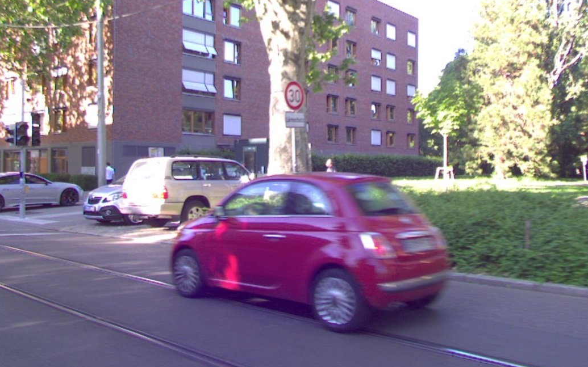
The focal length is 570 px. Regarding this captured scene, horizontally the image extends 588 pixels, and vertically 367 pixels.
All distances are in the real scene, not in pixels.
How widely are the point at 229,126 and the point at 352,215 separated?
42.6m

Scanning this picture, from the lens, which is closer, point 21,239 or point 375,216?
point 375,216

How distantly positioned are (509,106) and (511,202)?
106 ft

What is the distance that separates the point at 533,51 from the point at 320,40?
30.0 m

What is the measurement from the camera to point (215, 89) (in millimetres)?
45748

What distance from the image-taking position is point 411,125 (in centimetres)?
7055

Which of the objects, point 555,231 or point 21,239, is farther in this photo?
point 21,239

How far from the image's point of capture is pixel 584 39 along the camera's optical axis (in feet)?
183

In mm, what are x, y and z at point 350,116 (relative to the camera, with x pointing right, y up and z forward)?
(6138, 7019, 60339)

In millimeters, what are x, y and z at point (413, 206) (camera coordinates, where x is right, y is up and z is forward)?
(1079, -197, 5058)

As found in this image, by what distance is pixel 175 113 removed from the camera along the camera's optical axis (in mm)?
43040

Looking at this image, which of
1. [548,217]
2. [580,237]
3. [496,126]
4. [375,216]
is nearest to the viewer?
[375,216]

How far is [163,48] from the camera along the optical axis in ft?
138

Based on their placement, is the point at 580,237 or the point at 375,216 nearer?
the point at 375,216

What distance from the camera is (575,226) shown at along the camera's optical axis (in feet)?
27.9

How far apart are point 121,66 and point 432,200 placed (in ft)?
123

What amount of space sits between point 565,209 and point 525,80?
32.2 metres

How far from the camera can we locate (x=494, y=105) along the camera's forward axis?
127 feet

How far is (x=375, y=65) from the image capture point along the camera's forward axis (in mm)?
64088

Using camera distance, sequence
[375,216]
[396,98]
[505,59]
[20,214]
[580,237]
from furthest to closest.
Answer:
[396,98] → [505,59] → [20,214] → [580,237] → [375,216]

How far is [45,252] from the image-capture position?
10670 mm

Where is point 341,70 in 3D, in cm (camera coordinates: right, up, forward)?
(128, 291, 1480)

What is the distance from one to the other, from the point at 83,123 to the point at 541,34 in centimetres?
3381
